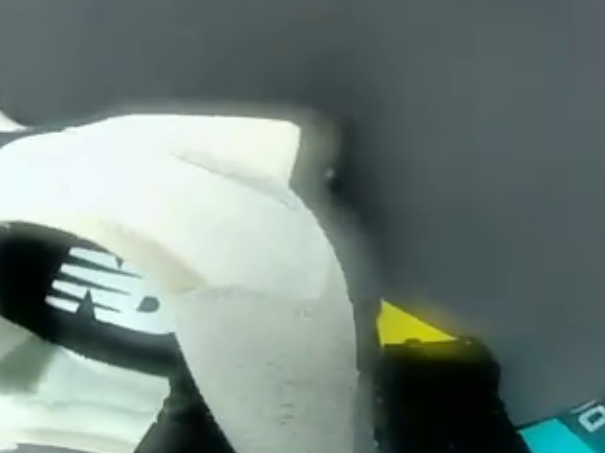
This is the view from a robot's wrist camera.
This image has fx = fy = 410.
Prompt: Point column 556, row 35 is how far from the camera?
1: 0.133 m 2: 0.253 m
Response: 1

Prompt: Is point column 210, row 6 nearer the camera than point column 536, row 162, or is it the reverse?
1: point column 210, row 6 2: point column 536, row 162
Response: 1

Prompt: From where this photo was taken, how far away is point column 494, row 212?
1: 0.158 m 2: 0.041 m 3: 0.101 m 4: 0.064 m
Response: 1

